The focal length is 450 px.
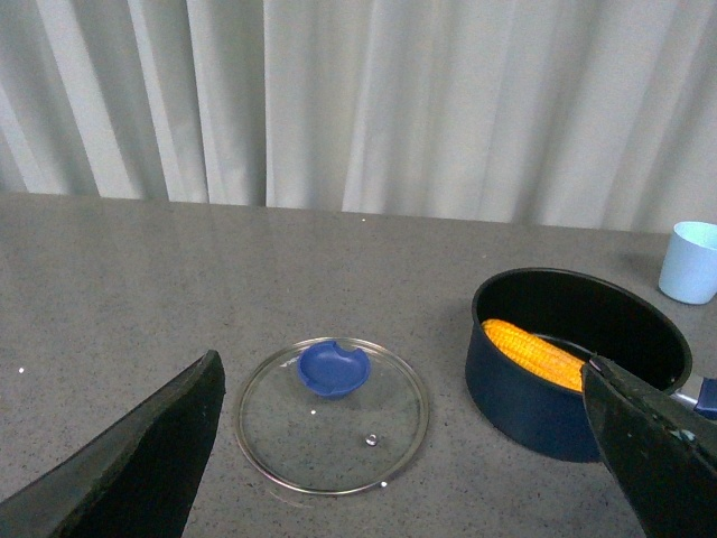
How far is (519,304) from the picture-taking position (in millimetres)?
457

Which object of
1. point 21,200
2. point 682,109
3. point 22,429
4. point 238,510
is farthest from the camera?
point 21,200

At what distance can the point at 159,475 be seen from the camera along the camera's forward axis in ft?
0.244

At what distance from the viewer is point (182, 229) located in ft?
2.287

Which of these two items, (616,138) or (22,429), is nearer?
(22,429)

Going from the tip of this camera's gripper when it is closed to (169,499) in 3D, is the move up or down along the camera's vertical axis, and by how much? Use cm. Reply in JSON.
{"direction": "down", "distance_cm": 1.8}

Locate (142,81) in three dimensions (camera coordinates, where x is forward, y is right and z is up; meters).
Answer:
(0.671, -0.325, 0.294)

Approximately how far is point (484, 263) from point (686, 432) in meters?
0.561

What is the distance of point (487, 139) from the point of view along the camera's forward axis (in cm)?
65.7

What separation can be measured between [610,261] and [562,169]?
0.155 meters

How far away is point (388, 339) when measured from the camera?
0.481 m

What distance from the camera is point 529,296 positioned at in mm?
453

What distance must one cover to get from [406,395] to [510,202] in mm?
427

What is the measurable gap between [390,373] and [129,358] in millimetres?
262

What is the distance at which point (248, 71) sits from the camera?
65.4 centimetres

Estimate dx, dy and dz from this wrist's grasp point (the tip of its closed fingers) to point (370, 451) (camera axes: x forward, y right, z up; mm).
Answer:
(258, 1, -120)

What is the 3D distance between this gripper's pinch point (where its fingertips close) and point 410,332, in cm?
39.4

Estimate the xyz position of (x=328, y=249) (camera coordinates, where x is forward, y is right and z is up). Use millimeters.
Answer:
(647, -41, 38)

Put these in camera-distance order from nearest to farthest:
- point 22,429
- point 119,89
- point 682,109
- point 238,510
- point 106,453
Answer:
point 106,453, point 238,510, point 22,429, point 682,109, point 119,89

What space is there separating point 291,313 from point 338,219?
26.2 centimetres

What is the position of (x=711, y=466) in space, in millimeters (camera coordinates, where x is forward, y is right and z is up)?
(67, 54, -29)

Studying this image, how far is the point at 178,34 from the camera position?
0.626m

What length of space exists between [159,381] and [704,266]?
23.86 inches

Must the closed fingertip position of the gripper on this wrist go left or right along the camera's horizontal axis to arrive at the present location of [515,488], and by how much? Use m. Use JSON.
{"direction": "right", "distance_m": 0.111}

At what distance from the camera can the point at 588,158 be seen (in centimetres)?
65.8

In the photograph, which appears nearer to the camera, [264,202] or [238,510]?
[238,510]

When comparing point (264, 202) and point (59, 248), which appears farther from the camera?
point (264, 202)
